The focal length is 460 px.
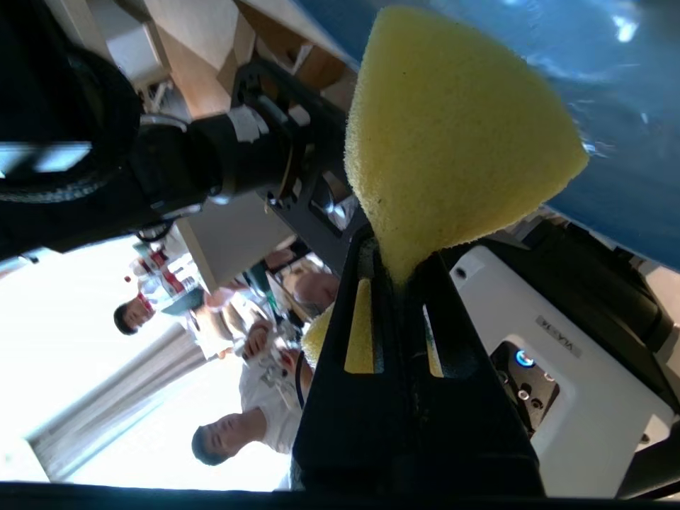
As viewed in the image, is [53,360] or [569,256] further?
[53,360]

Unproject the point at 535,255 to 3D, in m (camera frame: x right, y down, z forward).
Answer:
(0.175, 0.000, 0.404)

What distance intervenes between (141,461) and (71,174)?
4.44 metres

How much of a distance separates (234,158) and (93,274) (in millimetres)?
3687

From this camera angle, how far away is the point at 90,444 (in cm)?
400.8

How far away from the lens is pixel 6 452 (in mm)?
3862

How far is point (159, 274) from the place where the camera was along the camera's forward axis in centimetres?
167.9

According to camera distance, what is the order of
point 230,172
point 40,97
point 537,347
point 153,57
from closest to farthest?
1. point 40,97
2. point 537,347
3. point 230,172
4. point 153,57

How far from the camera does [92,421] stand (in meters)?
4.10

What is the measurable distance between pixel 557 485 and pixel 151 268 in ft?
5.48

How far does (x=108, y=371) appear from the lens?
414.4 cm

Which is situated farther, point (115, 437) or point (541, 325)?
point (115, 437)

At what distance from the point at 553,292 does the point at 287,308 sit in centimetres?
173.2

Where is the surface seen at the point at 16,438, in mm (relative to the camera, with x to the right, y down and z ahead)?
(-2739, 1557, 3864)

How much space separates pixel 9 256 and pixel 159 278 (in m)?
1.42

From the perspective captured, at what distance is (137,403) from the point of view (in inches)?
163.63

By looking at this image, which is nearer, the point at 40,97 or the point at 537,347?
the point at 40,97

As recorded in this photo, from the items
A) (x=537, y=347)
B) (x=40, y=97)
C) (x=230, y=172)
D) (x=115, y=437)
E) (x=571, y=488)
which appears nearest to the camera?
(x=40, y=97)

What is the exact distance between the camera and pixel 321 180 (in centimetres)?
47.5

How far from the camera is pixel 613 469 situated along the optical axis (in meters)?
0.28

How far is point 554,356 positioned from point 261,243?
60.56 inches

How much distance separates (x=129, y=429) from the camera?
406.0 centimetres

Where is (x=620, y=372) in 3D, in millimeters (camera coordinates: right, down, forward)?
(211, 88, 336)
